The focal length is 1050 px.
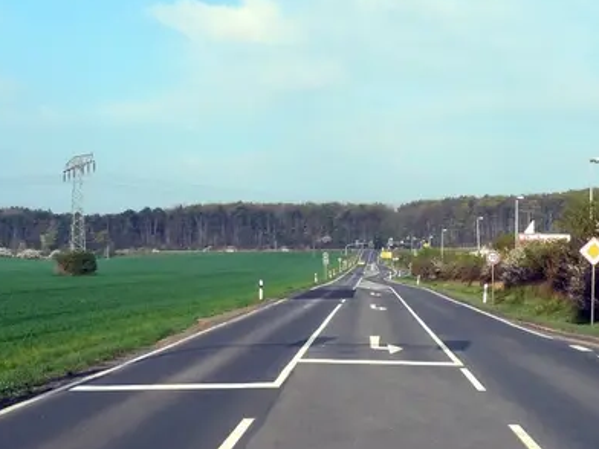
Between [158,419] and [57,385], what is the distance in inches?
182

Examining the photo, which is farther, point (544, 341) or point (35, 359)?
point (544, 341)

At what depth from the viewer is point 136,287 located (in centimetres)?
7418

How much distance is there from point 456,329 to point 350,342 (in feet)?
24.6

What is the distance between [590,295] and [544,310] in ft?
23.4

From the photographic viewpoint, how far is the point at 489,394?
1566 centimetres

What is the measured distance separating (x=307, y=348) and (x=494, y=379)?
267 inches

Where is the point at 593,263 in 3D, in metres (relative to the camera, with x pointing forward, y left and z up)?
(31.58, -8.83, -1.17)

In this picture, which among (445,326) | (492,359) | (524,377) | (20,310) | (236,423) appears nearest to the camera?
(236,423)

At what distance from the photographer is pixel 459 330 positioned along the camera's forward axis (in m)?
31.7

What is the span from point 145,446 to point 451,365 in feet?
34.0

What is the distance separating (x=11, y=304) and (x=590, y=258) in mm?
31154

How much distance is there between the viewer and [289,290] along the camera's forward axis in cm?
6634

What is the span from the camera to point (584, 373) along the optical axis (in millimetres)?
19110

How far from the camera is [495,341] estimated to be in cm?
2743

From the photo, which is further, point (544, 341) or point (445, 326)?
point (445, 326)

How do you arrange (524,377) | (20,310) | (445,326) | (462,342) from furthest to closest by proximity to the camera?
(20,310), (445,326), (462,342), (524,377)

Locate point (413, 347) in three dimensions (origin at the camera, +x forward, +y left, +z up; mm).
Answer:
(24701, -2662, -2870)

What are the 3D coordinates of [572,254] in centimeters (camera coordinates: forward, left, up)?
(3922, -1017, -111)

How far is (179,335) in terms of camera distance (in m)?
28.5

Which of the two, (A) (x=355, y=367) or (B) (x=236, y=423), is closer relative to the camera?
(B) (x=236, y=423)

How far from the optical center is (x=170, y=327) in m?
30.7

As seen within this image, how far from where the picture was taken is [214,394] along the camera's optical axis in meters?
15.4
